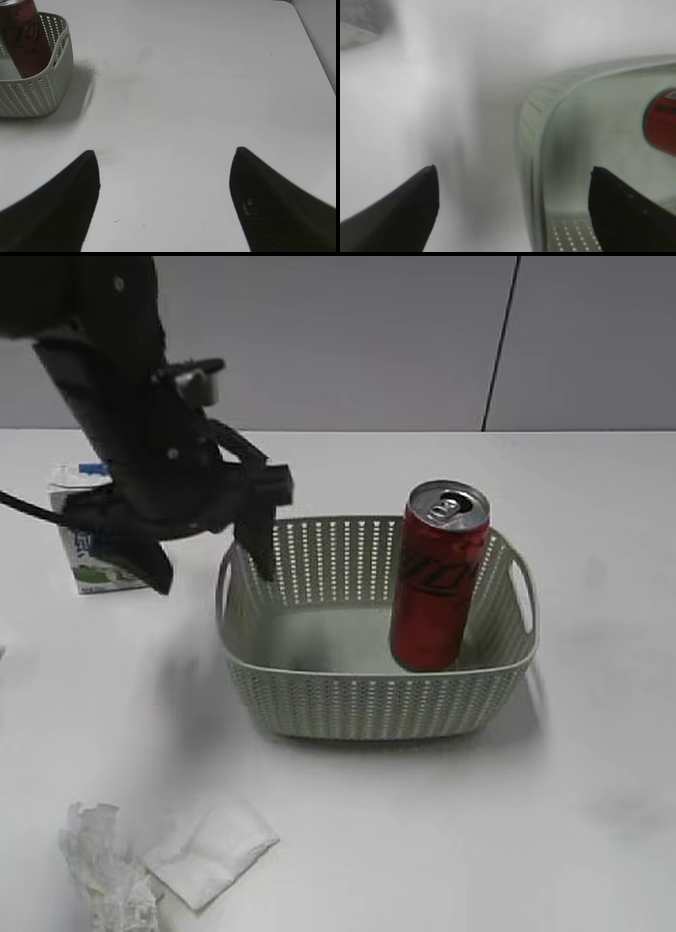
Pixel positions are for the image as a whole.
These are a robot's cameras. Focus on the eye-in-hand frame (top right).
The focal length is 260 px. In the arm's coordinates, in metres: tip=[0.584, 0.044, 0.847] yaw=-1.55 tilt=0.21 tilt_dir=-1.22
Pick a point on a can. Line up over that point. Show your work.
Can: at (661, 123)
Where the gripper would land: (492, 133)
Gap right in the image ~ 0.119 m
Gap up in the image ~ 0.011 m
Image right, in the arm's axes = (cos(yaw), sin(yaw)) = (cos(-1.55), sin(-1.55)) = (0.021, -1.000)
Image up, in the arm's axes = (-sin(yaw), cos(yaw)) = (1.000, 0.021)
Move = gap right * image right + gap up * image up = 0.119 * (0.021, -1.000) + 0.011 * (1.000, 0.021) = (0.013, -0.119) m
Goal = tip + move = (0.584, 0.044) + (0.013, -0.119) = (0.597, -0.075) m
Length of the move = sqrt(0.013**2 + (-0.119)**2) = 0.120 m
Lined up already (within 0.02 m)? 0.120 >= 0.02, so no
